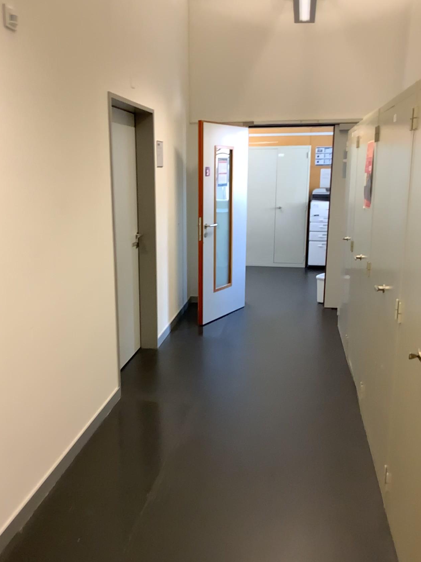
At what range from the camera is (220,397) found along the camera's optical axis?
12.2 ft

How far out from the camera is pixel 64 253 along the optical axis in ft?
9.08

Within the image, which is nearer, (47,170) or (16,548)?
(16,548)

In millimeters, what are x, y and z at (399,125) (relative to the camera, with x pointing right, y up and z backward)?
(822, 677, -2336)

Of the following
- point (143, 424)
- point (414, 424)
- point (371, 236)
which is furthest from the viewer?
point (143, 424)

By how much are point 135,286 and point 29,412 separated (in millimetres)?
2175

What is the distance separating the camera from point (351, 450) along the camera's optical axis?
303cm

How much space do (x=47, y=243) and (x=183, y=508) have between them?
1401 millimetres

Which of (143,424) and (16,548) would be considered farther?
(143,424)

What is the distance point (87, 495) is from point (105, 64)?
2.43 metres

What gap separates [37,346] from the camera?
2483 millimetres

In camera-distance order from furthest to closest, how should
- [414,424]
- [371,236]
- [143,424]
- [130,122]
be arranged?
[130,122] → [143,424] → [371,236] → [414,424]

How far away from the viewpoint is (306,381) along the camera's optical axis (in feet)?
13.0

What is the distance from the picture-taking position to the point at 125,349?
4.43 metres

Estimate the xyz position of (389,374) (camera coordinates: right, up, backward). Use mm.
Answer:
(804, -420, -2422)

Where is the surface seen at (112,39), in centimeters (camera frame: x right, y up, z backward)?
(-61, 151, -333)

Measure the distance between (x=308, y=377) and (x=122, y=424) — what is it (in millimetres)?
1498

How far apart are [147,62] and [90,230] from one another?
1.77 metres

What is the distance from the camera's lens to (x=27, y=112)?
2.29m

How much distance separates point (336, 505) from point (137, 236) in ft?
8.94

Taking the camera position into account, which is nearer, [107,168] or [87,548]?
[87,548]

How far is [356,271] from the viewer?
3850 mm

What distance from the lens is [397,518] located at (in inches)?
81.6
